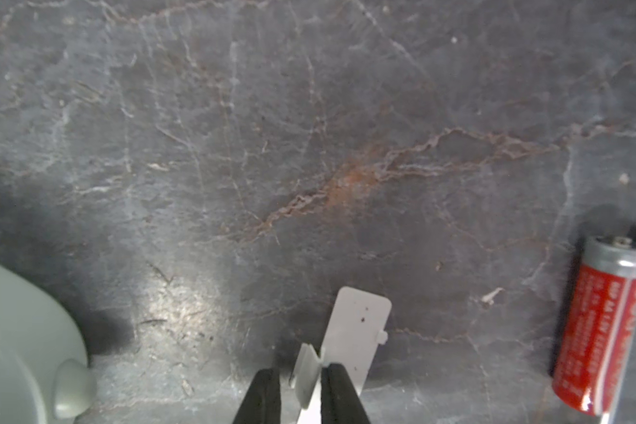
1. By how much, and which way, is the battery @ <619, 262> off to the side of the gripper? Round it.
My estimate is 0.08 m to the right.
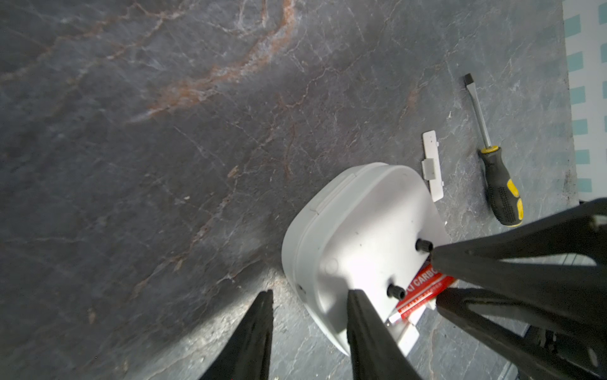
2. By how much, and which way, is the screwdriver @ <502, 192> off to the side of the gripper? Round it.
My estimate is 0.20 m to the right.
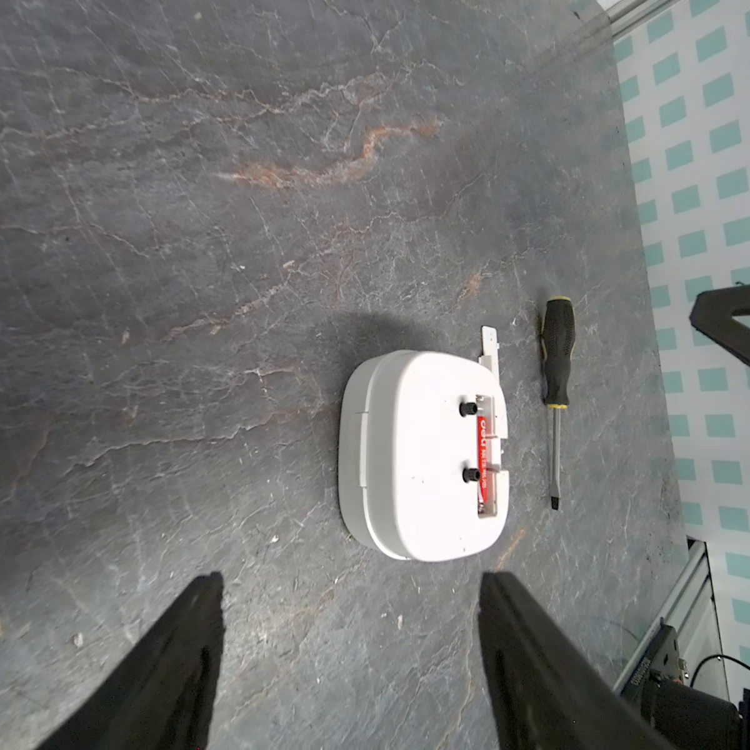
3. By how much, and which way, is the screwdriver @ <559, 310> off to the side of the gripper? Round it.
My estimate is 0.17 m to the right.
